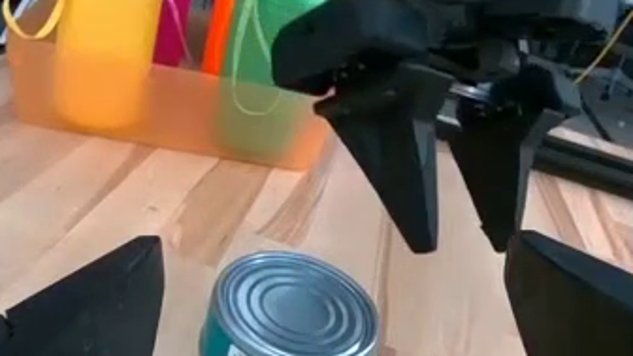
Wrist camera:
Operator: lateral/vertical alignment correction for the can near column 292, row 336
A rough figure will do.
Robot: Move 10 mm left and 119 mm down.
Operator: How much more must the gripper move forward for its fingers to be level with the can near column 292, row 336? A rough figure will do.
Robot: About 141 mm.
